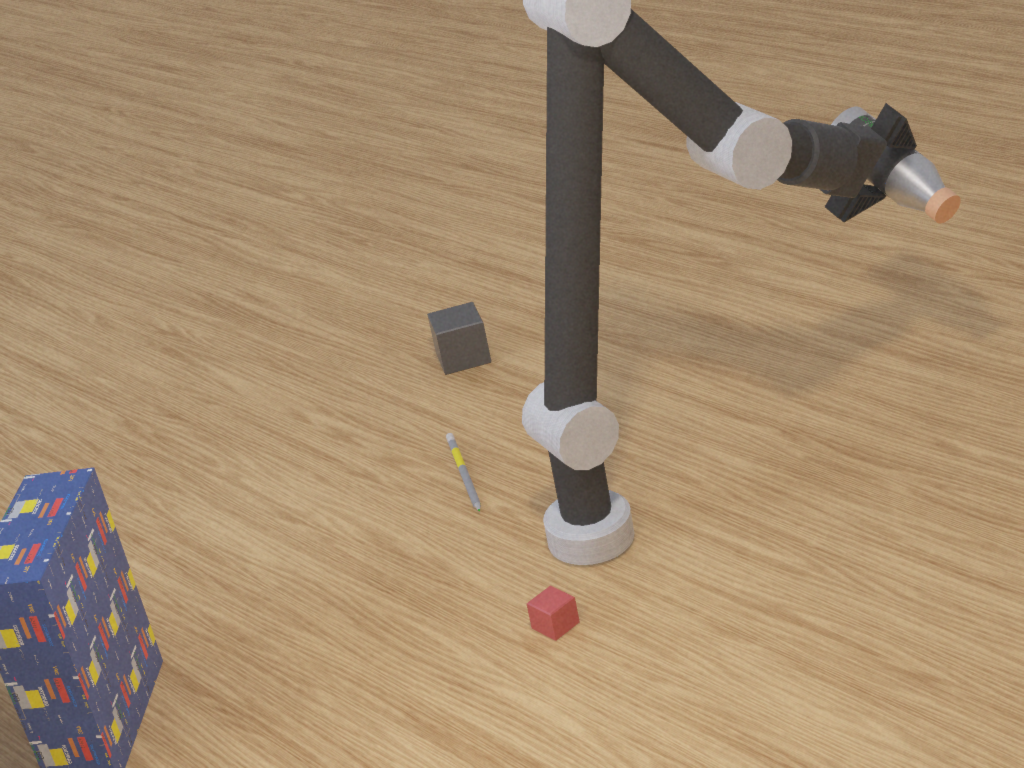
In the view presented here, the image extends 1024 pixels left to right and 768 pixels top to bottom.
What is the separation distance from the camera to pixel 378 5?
3.07 metres

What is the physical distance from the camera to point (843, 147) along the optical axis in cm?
147.7

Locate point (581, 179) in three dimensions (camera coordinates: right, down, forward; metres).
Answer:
(0.056, -0.165, 1.385)

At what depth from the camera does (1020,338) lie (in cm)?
173.8

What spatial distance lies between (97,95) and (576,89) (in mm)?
1753

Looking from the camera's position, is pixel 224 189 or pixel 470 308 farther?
pixel 224 189

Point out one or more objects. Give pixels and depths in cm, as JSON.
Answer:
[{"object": "pen", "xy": [463, 471], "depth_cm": 169.1}]

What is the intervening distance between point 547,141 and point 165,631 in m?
0.57

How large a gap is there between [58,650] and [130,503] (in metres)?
0.45

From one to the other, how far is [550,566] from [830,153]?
0.44 metres

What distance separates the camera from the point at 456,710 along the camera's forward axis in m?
1.40

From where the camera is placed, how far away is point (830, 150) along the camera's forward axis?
1463 millimetres

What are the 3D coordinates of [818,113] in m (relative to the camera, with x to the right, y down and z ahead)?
(0.414, -0.366, 2.316)

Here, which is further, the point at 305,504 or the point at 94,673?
the point at 305,504

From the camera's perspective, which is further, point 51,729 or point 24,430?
point 24,430

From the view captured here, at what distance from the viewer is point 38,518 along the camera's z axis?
53.71 inches

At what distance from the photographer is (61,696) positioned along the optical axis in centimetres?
134.8

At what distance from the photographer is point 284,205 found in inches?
93.05
